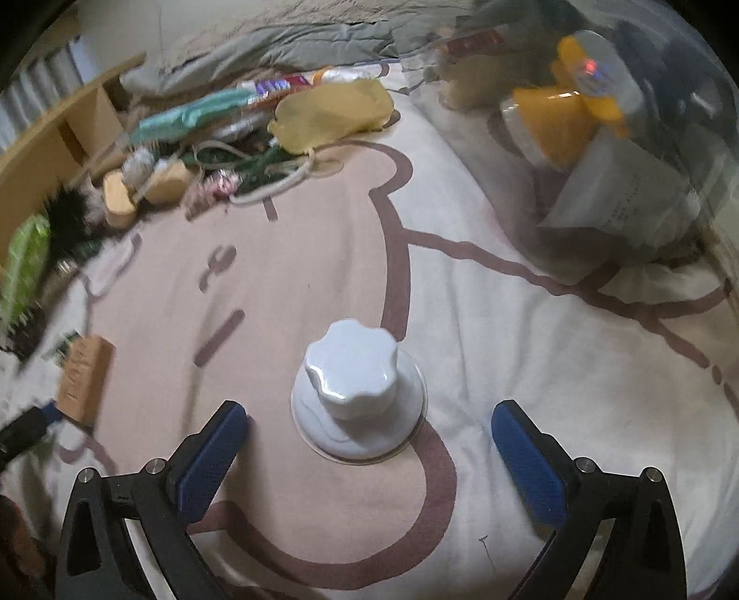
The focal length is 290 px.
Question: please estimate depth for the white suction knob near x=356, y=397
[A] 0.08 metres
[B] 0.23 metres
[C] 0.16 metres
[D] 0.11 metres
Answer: A

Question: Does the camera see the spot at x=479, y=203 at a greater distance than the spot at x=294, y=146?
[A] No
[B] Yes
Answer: A

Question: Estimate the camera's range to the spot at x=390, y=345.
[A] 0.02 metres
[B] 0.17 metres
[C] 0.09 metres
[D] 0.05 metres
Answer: C

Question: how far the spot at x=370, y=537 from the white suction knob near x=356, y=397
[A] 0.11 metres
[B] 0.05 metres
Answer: B

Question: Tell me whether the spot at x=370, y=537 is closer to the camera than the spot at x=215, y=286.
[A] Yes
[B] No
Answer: A

